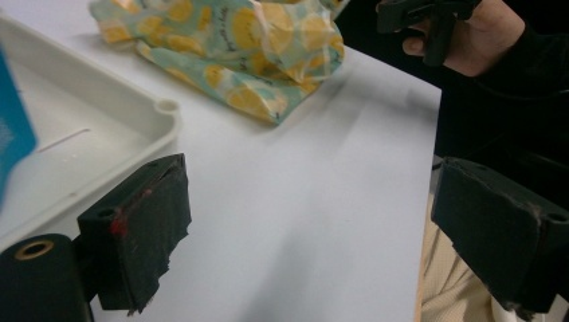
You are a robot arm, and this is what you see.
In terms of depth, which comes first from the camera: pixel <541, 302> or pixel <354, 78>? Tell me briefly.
Pixel <541, 302>.
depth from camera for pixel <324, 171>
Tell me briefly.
Roughly 251 mm from the viewpoint.
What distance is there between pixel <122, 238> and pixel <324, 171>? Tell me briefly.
Looks like 201 mm.
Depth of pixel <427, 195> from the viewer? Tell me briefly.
That's 266 mm.
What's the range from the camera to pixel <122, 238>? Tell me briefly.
Depth: 62 mm.
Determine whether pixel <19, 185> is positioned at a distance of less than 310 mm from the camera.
Yes.
